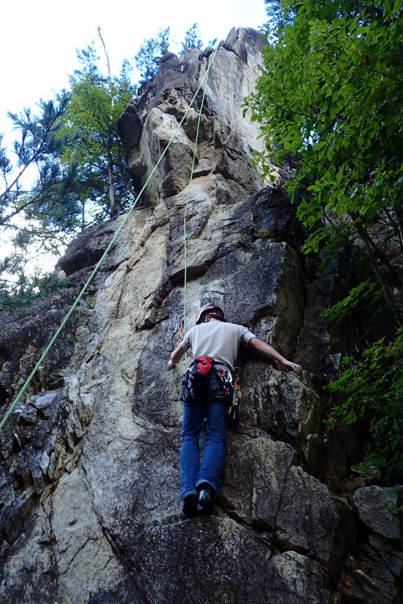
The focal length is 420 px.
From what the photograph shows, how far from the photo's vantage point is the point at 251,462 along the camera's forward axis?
4117mm

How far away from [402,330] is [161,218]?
6.10m

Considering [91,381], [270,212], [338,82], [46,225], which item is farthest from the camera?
[46,225]

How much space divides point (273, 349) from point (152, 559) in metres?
2.29

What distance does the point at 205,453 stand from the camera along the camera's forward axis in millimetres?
3861

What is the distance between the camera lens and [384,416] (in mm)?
4828

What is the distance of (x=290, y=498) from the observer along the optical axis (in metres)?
3.81

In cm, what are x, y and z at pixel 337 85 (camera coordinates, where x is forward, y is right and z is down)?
(424, 136, -217)

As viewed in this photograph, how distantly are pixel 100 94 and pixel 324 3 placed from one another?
10267mm

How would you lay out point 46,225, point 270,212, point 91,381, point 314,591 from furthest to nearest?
1. point 46,225
2. point 270,212
3. point 91,381
4. point 314,591

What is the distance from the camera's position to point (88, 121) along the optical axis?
13.6 m

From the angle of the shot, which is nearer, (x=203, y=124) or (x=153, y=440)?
(x=153, y=440)

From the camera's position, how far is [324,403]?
478 cm

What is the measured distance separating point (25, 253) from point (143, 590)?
8.25 m

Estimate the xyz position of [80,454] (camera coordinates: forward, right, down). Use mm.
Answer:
(5000, -1434, 1808)

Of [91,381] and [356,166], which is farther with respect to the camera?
[91,381]

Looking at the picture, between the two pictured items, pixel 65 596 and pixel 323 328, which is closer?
pixel 65 596

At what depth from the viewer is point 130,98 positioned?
572 inches

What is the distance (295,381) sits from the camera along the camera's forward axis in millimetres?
4535

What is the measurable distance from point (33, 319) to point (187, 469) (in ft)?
16.3

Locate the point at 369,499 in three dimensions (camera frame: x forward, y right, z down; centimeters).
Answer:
(407, 162, 190)

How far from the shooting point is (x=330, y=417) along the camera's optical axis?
4582mm

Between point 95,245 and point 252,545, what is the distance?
803 cm
